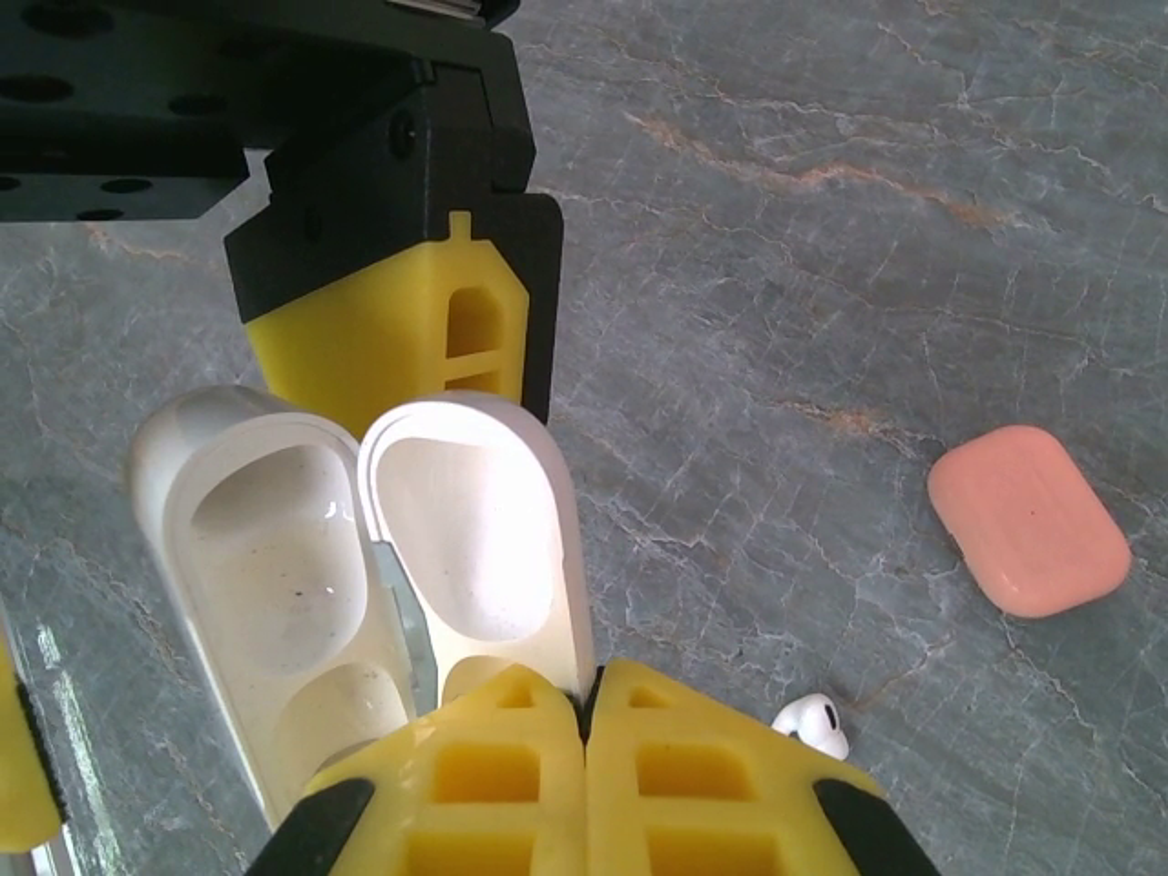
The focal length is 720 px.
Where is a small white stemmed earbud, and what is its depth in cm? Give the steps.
Pixel: (813, 716)
Edges: (787, 706), (844, 733)
Apparent size = sqrt((844 - 787)**2 + (733 - 706)**2) = 63 px
True size ~ 1.9 cm
Distance from the camera = focal length * true size / apparent size = 720 * 1.9 / 63 = 21.7 cm
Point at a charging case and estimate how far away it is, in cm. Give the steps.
Pixel: (265, 511)
Edges: (187, 627), (567, 471)
Apparent size = sqrt((567 - 187)**2 + (627 - 471)**2) = 411 px
True size ~ 4.2 cm
Distance from the camera = focal length * true size / apparent size = 720 * 4.2 / 411 = 7.4 cm
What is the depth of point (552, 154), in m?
0.35
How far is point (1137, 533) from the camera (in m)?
0.23
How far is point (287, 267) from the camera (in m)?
0.11
